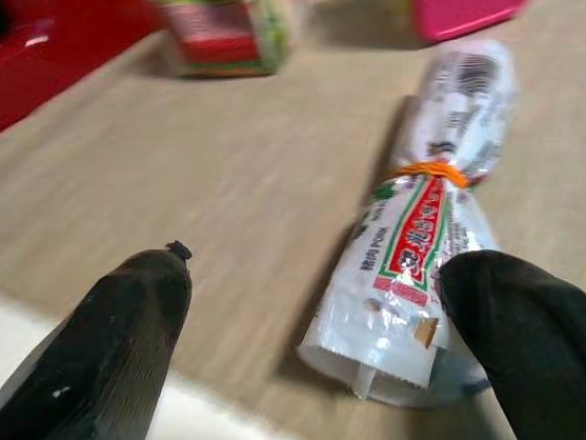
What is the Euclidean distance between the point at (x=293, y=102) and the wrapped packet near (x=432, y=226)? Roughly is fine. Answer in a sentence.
The point at (x=293, y=102) and the wrapped packet near (x=432, y=226) sit about 12 centimetres from each other.
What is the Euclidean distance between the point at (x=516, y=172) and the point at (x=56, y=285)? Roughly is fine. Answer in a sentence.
The point at (x=516, y=172) and the point at (x=56, y=285) sit about 18 centimetres from each other.
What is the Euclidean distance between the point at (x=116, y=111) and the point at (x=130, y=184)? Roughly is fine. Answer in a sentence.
The point at (x=116, y=111) and the point at (x=130, y=184) sit about 8 centimetres from each other.
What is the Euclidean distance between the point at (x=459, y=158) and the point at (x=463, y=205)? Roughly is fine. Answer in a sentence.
The point at (x=459, y=158) and the point at (x=463, y=205) sit about 2 centimetres from each other.
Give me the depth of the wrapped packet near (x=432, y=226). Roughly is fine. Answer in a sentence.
In camera coordinates, the wrapped packet near (x=432, y=226) has a depth of 12 centimetres.
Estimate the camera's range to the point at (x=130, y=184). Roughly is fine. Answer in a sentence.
The point at (x=130, y=184) is at a depth of 20 centimetres.
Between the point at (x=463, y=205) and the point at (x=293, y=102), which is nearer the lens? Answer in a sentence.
Of the two, the point at (x=293, y=102) and the point at (x=463, y=205), the one nearest the camera is the point at (x=463, y=205).
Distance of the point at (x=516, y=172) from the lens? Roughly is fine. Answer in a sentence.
From the lens, the point at (x=516, y=172) is about 15 centimetres away.
